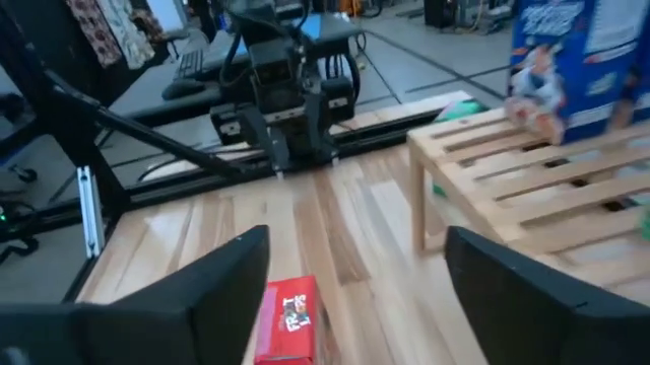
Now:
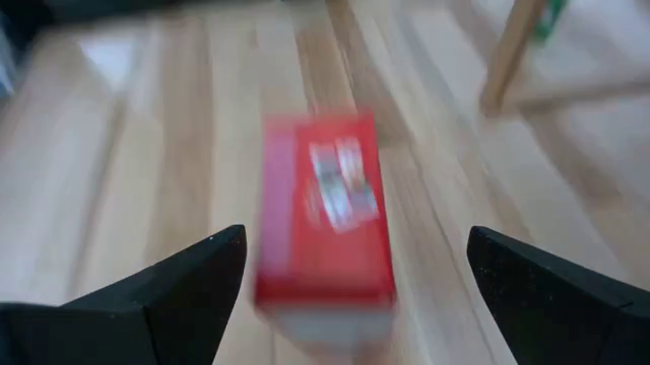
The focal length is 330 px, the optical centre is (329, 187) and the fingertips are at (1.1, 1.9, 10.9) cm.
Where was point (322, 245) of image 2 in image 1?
[283, 338]
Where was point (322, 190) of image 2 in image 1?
[286, 317]
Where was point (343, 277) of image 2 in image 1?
[292, 355]
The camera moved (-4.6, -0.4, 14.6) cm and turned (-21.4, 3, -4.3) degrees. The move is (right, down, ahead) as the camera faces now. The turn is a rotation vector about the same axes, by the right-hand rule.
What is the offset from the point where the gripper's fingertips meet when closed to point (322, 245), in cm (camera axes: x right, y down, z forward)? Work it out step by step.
In image 1: (283, 338)
Lens distortion: small
Without the rotation = (283, 338) rotated by (21.4, -3, 4.3) degrees = (264, 202)
Shift in x = 264 - 322 = -58 px
Pixels from centre = 264 - 329 = -65 px
Depth = (focal length · move right - pixels from centre · move ahead) / shift = (330 · (-4.6) - (-65) · 14.6) / (-58) = (-1518 - (-949)) / (-58) = -569 / (-58) = 9.8 cm
Right of the camera = (x - centre x) · depth / focal length = (322 - 329) · 9.8 / 330 = -0.2 cm
Down from the camera = (y - centre y) · depth / focal length = (245 - 187) · 9.8 / 330 = 1.7 cm
From the fingertips = (right, down, depth) - fingertips = (-0.2, 1.7, 9.8) - (1.1, 1.9, 10.9) = (-1.3, -0.2, -1.1) cm
Between the fingers? yes
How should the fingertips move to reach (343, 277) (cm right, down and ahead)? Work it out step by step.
In image 1: (292, 355)
Lens distortion: small
Without the rotation = (292, 355) rotated by (21.4, -3, 4.3) degrees = (272, 217)
Shift in x = 272 - 343 = -71 px
Pixels from centre = 272 - 329 = -57 px
Depth = (focal length · move right - pixels from centre · move ahead) / shift = (330 · (-4.6) - (-57) · 14.6) / (-71) = (-1518 - (-832.2)) / (-71) = -685.8 / (-71) = 9.7 cm
Right of the camera = (x - centre x) · depth / focal length = (343 - 329) · 9.7 / 330 = 0.4 cm
Down from the camera = (y - centre y) · depth / focal length = (277 - 187) · 9.7 / 330 = 2.6 cm
From the fingertips = (right, down, depth) - fingertips = (0.4, 2.6, 9.7) - (1.1, 1.9, 10.9) = (-0.7, 0.7, -1.2) cm
Between the fingers? yes
